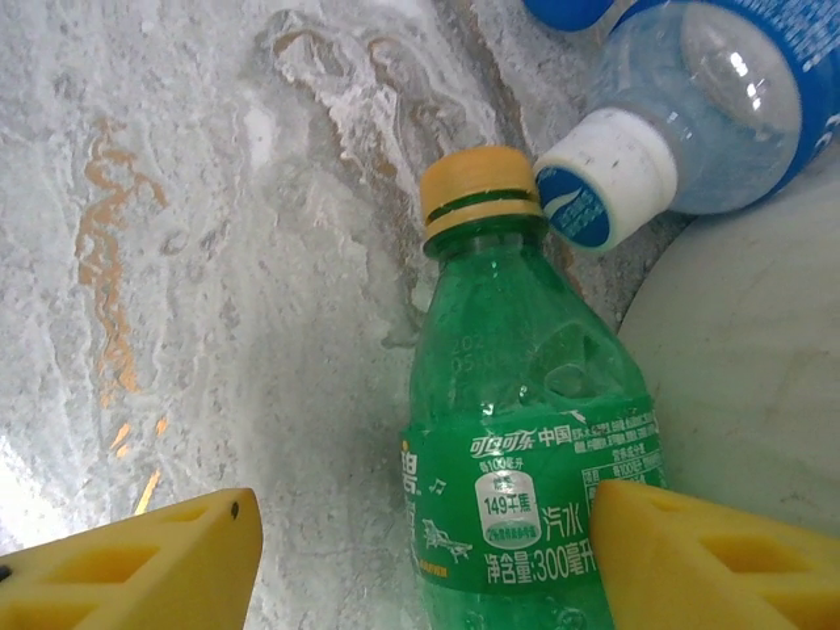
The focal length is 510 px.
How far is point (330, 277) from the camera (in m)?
0.145
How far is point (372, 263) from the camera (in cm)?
14.8
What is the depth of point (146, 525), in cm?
7.5
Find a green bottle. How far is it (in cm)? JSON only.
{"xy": [532, 407], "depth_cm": 9.6}
